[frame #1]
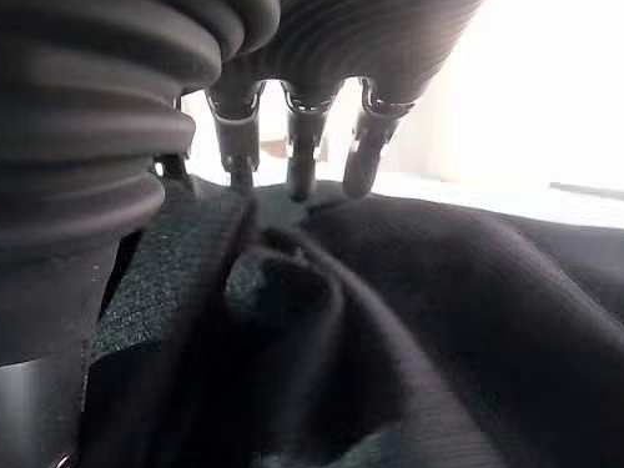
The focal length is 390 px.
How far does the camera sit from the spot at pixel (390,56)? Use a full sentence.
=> Seen from the camera, the spot at pixel (390,56) lies at a depth of 10.2 cm.
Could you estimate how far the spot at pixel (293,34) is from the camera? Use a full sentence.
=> From where the picture was taken, the spot at pixel (293,34) is about 9.1 cm away.
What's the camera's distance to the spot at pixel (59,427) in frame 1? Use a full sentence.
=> The camera sees the spot at pixel (59,427) in frame 1 at a depth of 6.2 cm.
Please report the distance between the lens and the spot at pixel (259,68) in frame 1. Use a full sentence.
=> The spot at pixel (259,68) in frame 1 has a depth from the camera of 10.3 cm.
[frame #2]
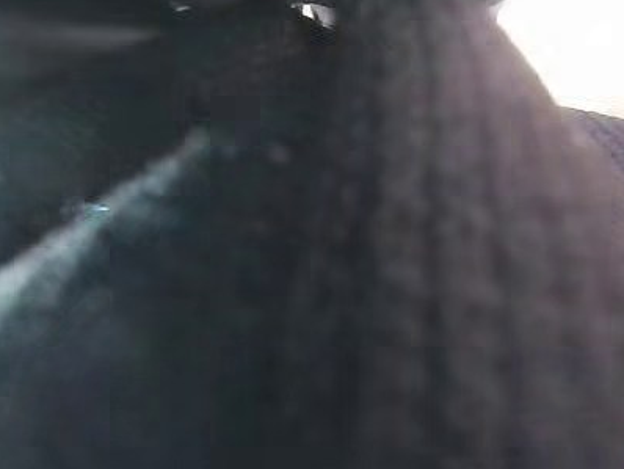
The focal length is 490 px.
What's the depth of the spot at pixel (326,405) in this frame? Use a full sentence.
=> The spot at pixel (326,405) appears at a camera distance of 3.1 cm.
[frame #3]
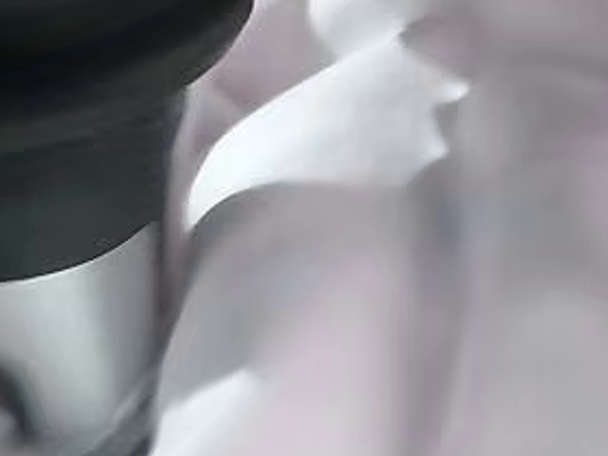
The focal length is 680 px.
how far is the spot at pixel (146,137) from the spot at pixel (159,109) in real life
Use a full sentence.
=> The segment joining the spot at pixel (159,109) and the spot at pixel (146,137) has a length of 0.3 cm.
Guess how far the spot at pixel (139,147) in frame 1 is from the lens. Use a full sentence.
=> From the look of it, the spot at pixel (139,147) in frame 1 is 6.0 cm from the camera.
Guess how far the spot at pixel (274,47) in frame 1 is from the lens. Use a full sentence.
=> Measured from the camera, the spot at pixel (274,47) in frame 1 is 9.5 cm away.
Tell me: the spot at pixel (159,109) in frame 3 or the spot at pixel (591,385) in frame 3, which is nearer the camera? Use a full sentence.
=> In the comparison between the spot at pixel (159,109) in frame 3 and the spot at pixel (591,385) in frame 3, the closer to the camera is the spot at pixel (159,109) in frame 3.
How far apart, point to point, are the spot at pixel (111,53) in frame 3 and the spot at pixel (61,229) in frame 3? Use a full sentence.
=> The segment joining the spot at pixel (111,53) in frame 3 and the spot at pixel (61,229) in frame 3 has a length of 1.8 cm.
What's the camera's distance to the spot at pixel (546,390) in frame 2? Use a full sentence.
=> The depth of the spot at pixel (546,390) in frame 2 is 3.0 cm.
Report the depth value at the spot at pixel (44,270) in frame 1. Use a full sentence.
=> Relative to the camera, the spot at pixel (44,270) in frame 1 sits at a depth of 5.3 cm.
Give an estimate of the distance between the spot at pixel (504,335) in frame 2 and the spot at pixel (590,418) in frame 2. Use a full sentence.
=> The segment joining the spot at pixel (504,335) in frame 2 and the spot at pixel (590,418) in frame 2 has a length of 0.6 cm.
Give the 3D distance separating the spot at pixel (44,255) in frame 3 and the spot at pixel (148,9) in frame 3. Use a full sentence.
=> The Euclidean distance from the spot at pixel (44,255) in frame 3 to the spot at pixel (148,9) in frame 3 measures 2.5 cm.
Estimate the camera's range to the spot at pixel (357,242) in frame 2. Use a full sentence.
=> Relative to the camera, the spot at pixel (357,242) in frame 2 sits at a depth of 3.7 cm.
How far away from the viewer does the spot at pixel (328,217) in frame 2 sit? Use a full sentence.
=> The distance from the camera to the spot at pixel (328,217) in frame 2 comes out to 3.9 cm.
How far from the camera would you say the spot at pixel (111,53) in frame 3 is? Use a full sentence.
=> From the look of it, the spot at pixel (111,53) in frame 3 is 5.9 cm from the camera.
